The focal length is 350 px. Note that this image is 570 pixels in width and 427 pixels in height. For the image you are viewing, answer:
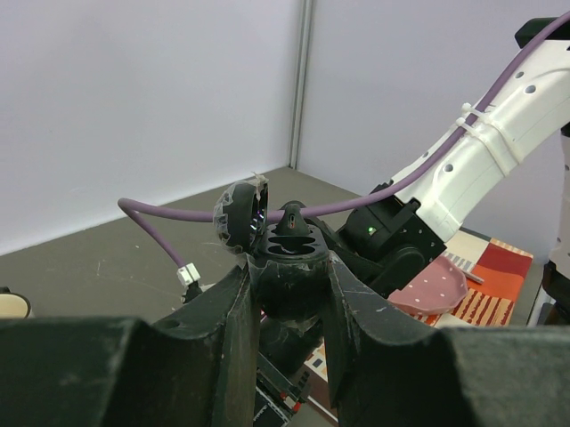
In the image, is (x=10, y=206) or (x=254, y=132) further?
(x=254, y=132)

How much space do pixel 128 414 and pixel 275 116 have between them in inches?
40.20

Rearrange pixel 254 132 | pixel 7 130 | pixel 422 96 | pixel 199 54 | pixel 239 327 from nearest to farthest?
1. pixel 239 327
2. pixel 7 130
3. pixel 199 54
4. pixel 422 96
5. pixel 254 132

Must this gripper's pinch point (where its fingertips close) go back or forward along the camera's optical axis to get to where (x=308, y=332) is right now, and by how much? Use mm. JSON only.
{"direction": "forward", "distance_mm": 167}

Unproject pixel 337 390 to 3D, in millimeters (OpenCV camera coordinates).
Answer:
(12, 43, 83)

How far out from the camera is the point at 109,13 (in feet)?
1.98

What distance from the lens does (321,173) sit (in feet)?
3.53

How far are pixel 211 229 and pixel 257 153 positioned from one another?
0.36 m

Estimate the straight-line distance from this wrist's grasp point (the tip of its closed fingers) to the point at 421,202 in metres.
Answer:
0.19

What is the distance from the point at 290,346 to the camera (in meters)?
0.31

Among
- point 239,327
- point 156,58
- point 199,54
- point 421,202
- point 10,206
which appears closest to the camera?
point 239,327

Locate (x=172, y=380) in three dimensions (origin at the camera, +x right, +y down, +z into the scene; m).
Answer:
(-0.016, 0.022, 0.046)

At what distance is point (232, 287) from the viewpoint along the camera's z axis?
0.10m

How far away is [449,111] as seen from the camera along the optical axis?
780 mm

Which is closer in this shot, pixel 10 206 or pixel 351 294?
pixel 351 294

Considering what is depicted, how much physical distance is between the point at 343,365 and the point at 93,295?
21.55 inches

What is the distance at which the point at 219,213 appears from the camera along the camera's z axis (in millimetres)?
104

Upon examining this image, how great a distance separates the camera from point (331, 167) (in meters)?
1.04

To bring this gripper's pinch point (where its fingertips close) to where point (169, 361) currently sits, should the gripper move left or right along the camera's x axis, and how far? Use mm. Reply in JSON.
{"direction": "left", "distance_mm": 17}

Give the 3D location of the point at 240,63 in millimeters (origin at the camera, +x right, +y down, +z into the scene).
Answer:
(-121, -370, 850)

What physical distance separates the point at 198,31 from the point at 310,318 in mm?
779

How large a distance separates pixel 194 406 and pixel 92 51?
714 mm

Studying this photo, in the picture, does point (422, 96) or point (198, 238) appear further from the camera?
point (422, 96)

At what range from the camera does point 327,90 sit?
3.212 ft

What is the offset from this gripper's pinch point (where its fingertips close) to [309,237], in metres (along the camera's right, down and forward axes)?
(0.006, -0.011, -0.025)

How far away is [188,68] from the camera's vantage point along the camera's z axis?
0.75 m

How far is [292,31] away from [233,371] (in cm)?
101.7
